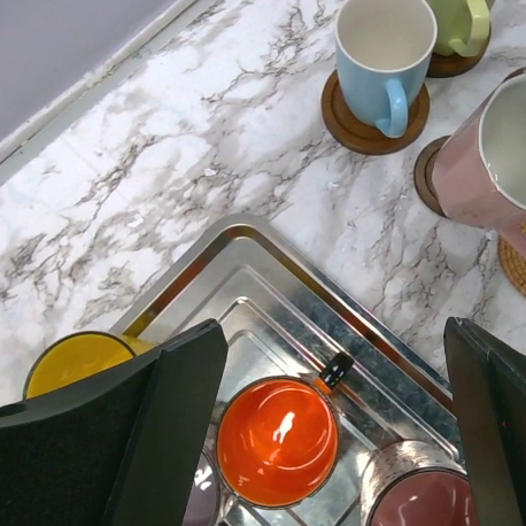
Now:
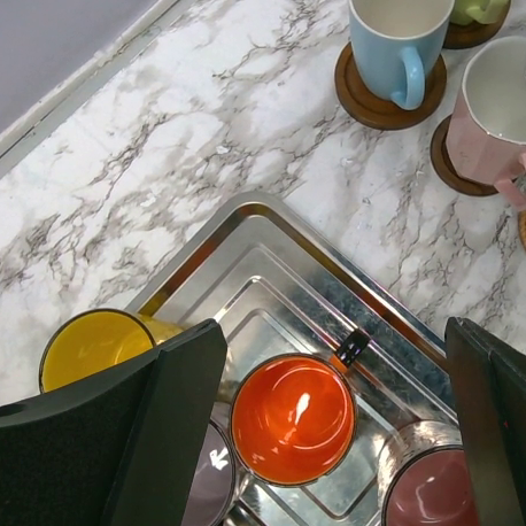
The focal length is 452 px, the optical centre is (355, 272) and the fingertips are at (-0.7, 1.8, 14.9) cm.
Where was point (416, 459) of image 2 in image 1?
[398, 481]
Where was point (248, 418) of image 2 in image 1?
[233, 439]
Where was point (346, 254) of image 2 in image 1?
[331, 276]
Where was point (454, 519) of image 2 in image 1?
out of view
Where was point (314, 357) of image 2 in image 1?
[298, 380]
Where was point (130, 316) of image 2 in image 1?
[115, 338]
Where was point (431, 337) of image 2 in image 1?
[413, 357]
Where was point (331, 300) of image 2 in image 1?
[316, 321]
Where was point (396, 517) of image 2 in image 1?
out of view
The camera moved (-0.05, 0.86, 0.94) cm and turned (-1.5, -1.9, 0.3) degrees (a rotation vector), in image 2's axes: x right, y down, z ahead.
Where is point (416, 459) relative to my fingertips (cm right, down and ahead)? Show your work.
In image 1: (398, 481)
Lens distortion: small
Corrected for the turn = (398, 481) rotated by (1.5, 1.9, -0.3) degrees = (414, 467)
Parallax in y = 467 - 459 = 8 px, too small to triangulate
Estimated depth ~ 26.7 cm
Right of the camera = (x - centre x) * depth / focal length = (416 - 355) * 26.7 / 452 = 3.6 cm
Down from the camera = (y - centre y) * depth / focal length = (459 - 272) * 26.7 / 452 = 11.0 cm
Offset = (right, down, depth) - fingertips = (3.6, 11.0, 26.7) - (-0.7, 1.8, 14.9) = (4.3, 9.2, 11.8) cm
Would closing now pinch that exact spot? no
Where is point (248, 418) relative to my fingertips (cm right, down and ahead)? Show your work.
In image 1: (233, 439)
Lens distortion: small
Corrected for the turn = (233, 439) rotated by (1.5, 1.9, -0.3) degrees = (251, 425)
Parallax in y = 425 - 418 = 7 px, too small to triangulate
Estimated depth ~ 32.2 cm
Right of the camera = (x - centre x) * depth / focal length = (248 - 355) * 32.2 / 452 = -7.6 cm
Down from the camera = (y - centre y) * depth / focal length = (418 - 272) * 32.2 / 452 = 10.4 cm
Offset = (right, down, depth) - fingertips = (-7.6, 10.4, 32.2) - (-0.7, 1.8, 14.9) = (-6.9, 8.6, 17.3) cm
Would closing now pinch that exact spot? no
